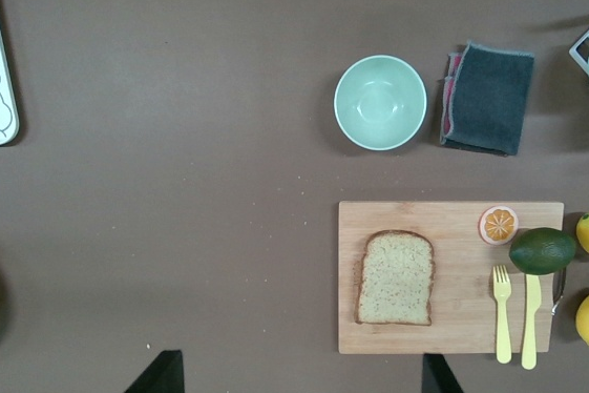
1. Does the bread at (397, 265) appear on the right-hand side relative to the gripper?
Yes
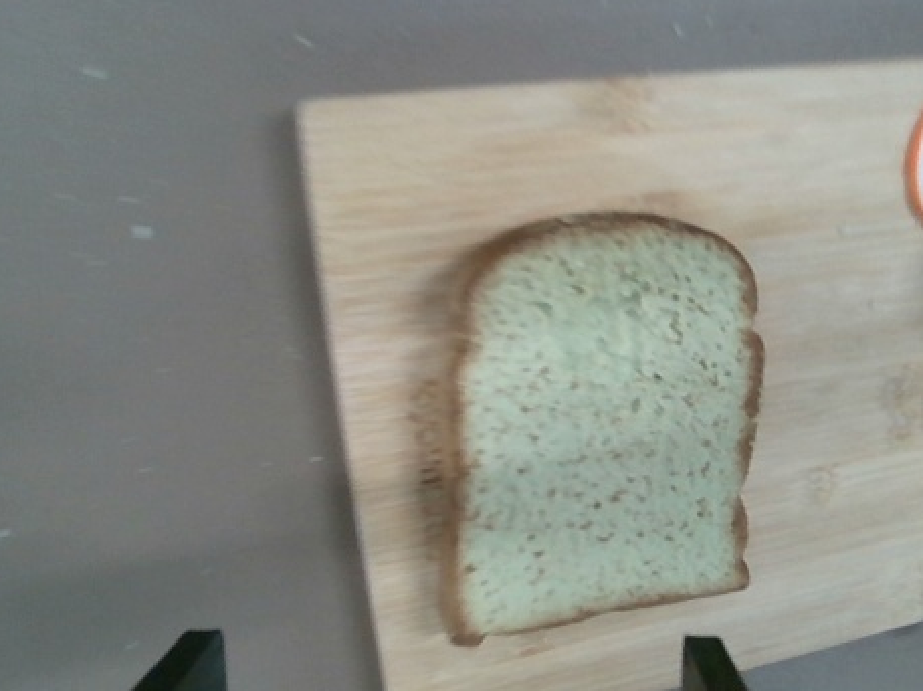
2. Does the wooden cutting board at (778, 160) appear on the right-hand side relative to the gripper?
Yes
